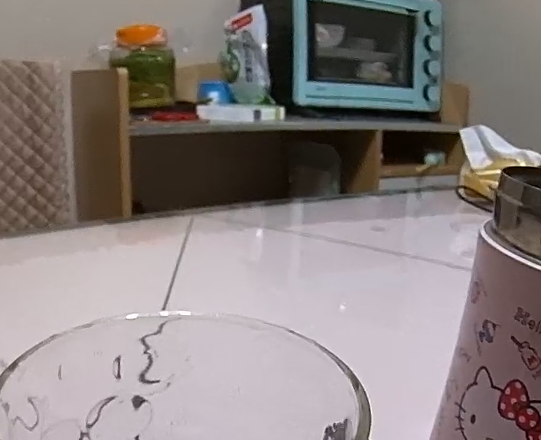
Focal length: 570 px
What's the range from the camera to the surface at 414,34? Around 133.4 cm
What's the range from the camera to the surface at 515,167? Around 20.6 cm
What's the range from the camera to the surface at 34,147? Around 110.3 cm
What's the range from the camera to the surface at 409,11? Around 130.5 cm
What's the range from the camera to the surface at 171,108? Around 116.8 cm
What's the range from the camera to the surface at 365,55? Around 131.8 cm
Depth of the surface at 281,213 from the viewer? Around 64.5 cm
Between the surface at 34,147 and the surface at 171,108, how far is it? Around 29.3 cm
